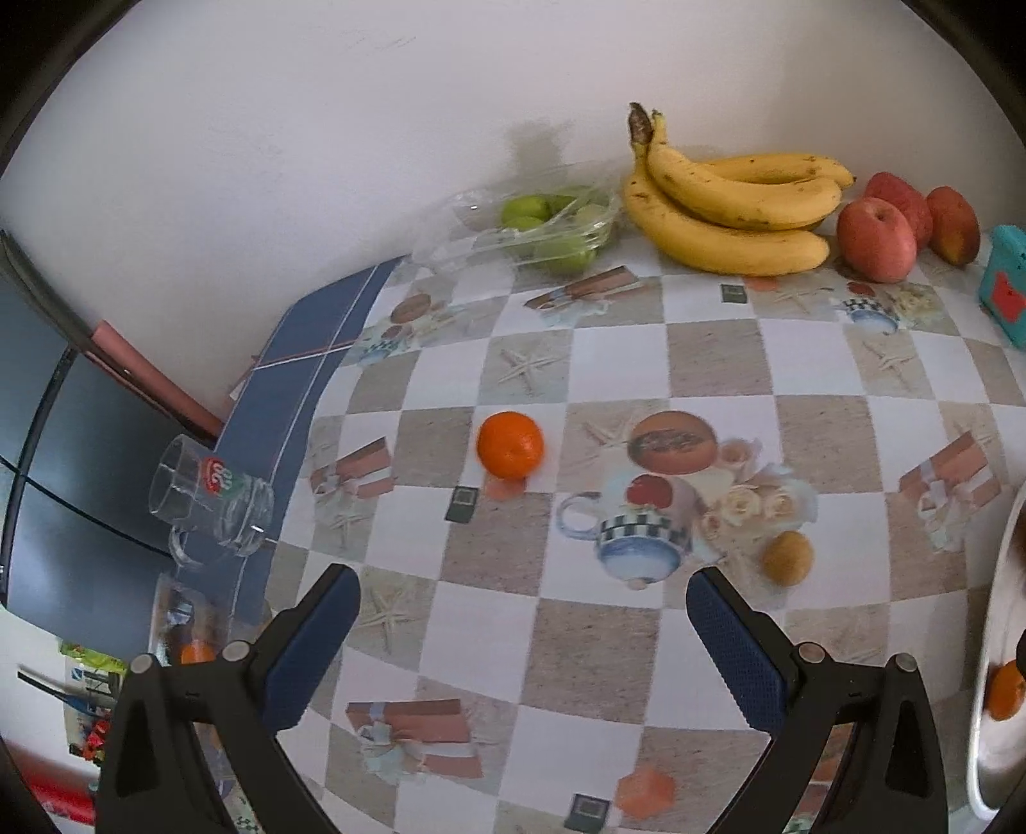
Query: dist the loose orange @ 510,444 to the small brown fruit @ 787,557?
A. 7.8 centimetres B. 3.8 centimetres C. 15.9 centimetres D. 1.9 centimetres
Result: C. 15.9 centimetres
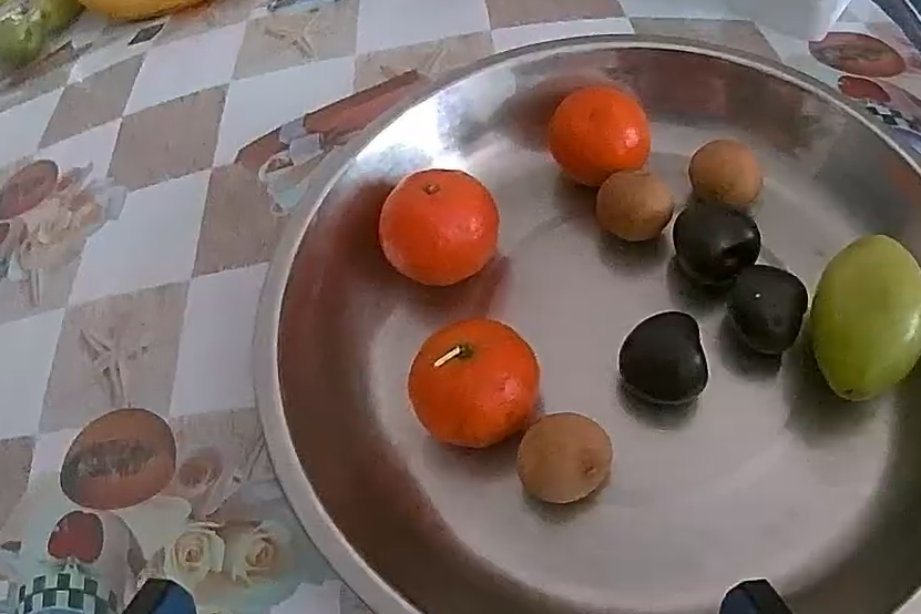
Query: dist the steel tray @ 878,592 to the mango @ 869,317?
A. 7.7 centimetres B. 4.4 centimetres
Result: A. 7.7 centimetres
